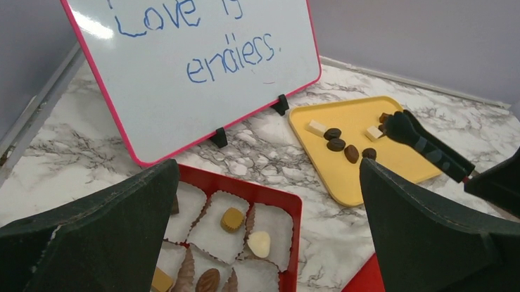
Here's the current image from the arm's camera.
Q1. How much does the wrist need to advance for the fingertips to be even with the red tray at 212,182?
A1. 12.9 cm

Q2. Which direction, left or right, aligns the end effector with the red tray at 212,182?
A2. Left

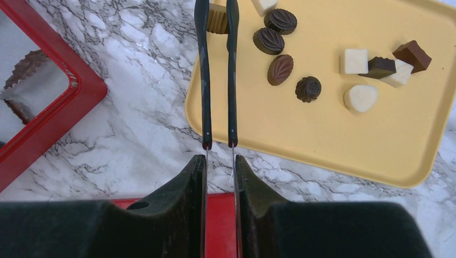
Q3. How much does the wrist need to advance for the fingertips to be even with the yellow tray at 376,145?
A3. 8.7 cm

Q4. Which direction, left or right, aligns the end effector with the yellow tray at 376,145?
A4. Right

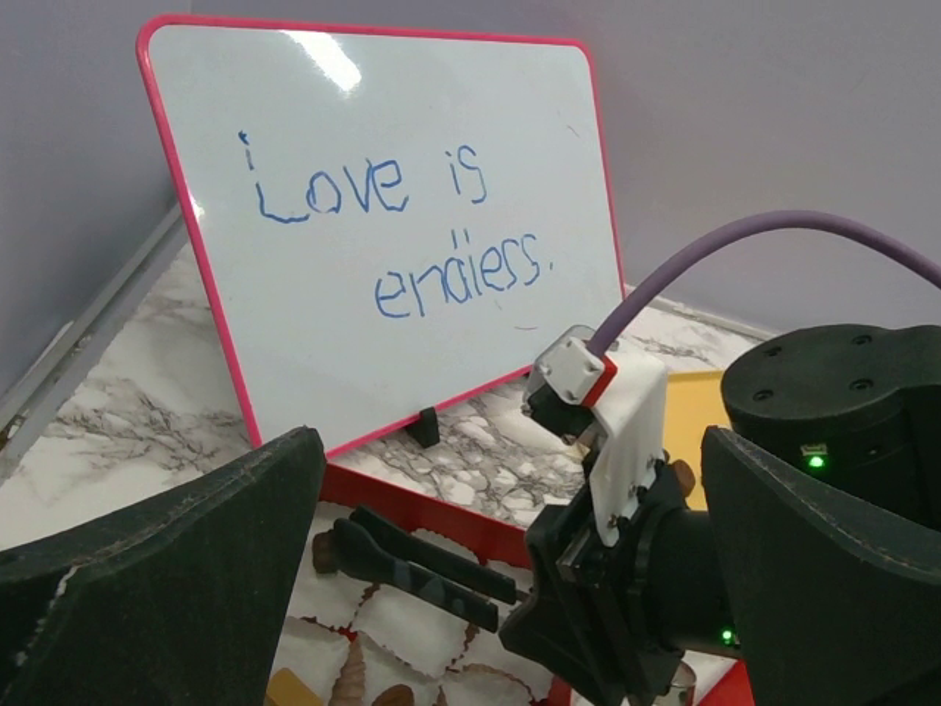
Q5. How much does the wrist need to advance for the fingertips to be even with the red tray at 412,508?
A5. 12.2 cm

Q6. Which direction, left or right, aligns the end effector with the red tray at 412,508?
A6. Left

